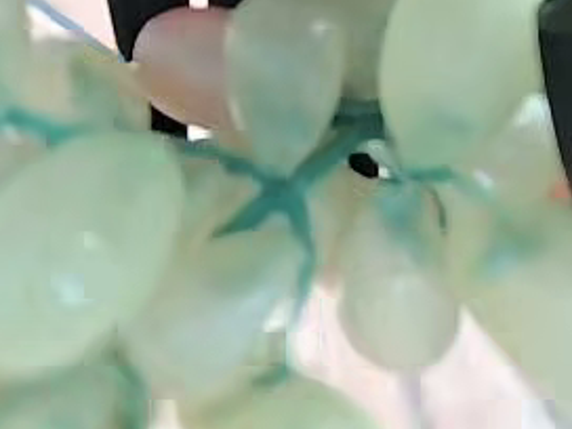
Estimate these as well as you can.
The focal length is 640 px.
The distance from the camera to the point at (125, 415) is 81 millimeters.
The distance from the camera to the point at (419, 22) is 71 millimeters.
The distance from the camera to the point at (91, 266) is 71 millimeters.
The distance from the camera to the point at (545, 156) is 84 millimeters.
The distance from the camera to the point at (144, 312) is 80 millimeters.
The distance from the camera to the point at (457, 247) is 82 millimeters.
